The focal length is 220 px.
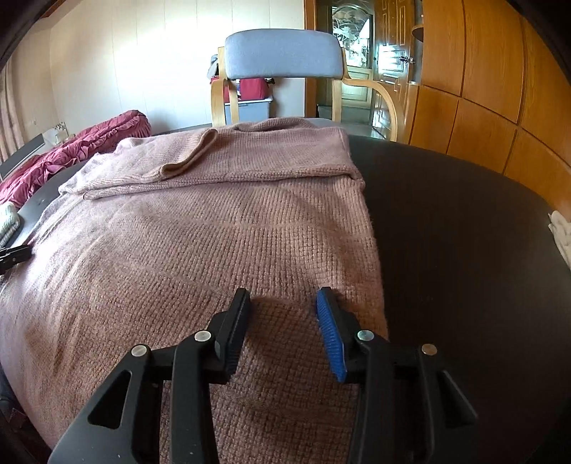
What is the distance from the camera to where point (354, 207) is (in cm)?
17.3

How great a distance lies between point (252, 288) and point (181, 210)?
103mm

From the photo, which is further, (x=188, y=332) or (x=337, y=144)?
(x=337, y=144)

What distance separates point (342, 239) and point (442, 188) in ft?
0.685

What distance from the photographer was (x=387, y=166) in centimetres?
26.8

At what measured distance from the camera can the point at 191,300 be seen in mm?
118

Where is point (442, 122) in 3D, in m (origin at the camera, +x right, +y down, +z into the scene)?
(0.852, -0.612, 0.808)

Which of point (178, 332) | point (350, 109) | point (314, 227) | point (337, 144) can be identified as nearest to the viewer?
point (178, 332)

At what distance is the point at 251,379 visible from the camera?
0.090 metres

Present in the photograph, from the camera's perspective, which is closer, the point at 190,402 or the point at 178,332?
the point at 190,402

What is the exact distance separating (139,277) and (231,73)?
821 mm

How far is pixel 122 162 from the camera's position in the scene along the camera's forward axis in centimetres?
24.1

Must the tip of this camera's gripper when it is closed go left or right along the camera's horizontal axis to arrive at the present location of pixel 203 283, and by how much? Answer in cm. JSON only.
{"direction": "left", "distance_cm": 4.9}

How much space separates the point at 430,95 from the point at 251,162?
129.2cm

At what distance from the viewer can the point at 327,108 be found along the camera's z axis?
240.1 centimetres

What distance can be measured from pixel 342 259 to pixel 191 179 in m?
0.164

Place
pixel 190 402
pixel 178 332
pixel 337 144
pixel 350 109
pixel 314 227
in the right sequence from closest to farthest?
pixel 190 402 < pixel 178 332 < pixel 314 227 < pixel 337 144 < pixel 350 109

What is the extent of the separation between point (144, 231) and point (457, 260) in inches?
10.78

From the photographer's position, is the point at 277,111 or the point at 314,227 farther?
the point at 277,111

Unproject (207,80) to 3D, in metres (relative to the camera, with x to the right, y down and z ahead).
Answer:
(-0.808, -1.723, 1.840)

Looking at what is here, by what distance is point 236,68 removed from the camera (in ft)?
2.047

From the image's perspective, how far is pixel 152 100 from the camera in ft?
6.178

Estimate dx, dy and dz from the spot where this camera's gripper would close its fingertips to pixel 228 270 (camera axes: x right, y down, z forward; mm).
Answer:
(-34, -16, 4)

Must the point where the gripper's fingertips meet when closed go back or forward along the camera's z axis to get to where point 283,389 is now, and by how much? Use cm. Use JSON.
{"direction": "back", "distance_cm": 4.1}

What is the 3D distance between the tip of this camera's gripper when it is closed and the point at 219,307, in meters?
0.039

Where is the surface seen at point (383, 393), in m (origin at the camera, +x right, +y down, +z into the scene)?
(0.030, 0.045, 0.047)

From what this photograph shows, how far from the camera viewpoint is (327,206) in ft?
0.576
